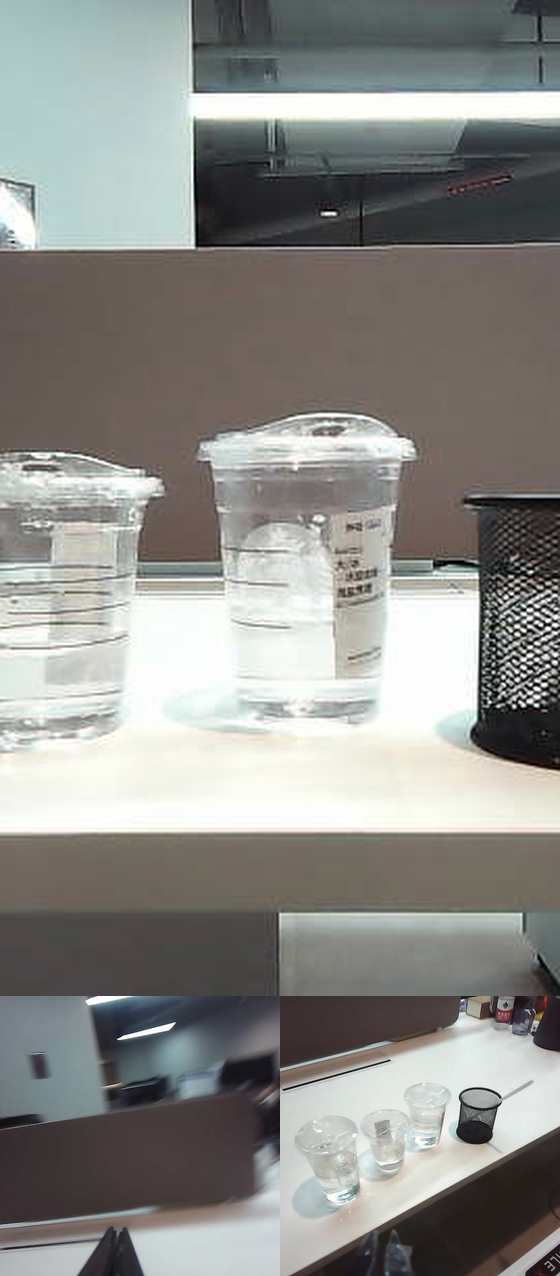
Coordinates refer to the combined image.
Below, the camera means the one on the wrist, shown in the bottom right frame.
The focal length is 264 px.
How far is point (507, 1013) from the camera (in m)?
1.108
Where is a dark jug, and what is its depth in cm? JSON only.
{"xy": [555, 1023], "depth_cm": 94.5}
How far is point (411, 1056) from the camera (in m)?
0.972
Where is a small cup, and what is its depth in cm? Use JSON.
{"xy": [385, 1139], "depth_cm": 47.1}
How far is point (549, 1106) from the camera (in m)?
0.713
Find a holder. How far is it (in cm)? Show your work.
Position in the image: (478, 1113)
Opposite edges: (465, 1141), (486, 1088)
Size in the image = sqrt((486 - 465)**2 + (1141 - 1088)**2) = 57 px
Actual size ~ 12.8 cm
Distance = focal length * actual size / size in the image = 264 * 12.8 / 57 = 59.3 cm
